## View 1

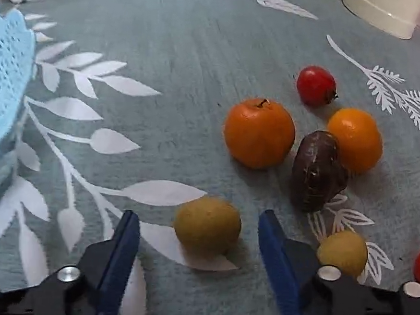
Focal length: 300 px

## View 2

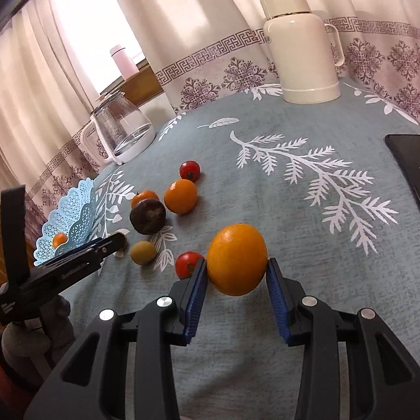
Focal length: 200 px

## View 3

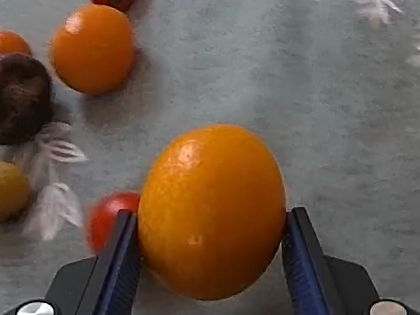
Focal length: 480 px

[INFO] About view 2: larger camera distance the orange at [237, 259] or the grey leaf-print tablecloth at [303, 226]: the grey leaf-print tablecloth
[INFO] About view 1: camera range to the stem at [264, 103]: 0.154 m
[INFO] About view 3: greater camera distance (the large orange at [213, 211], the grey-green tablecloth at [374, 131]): the grey-green tablecloth
